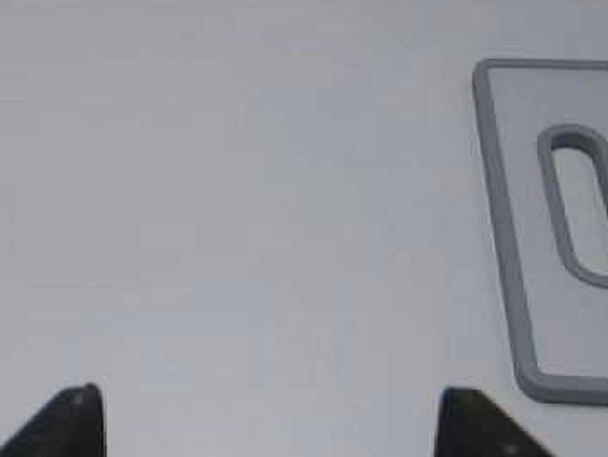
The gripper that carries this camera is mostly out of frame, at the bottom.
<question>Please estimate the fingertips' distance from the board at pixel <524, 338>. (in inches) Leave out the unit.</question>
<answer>11.6</answer>
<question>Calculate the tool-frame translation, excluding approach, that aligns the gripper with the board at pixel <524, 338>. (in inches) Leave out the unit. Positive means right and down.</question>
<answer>4.7, 4.4</answer>
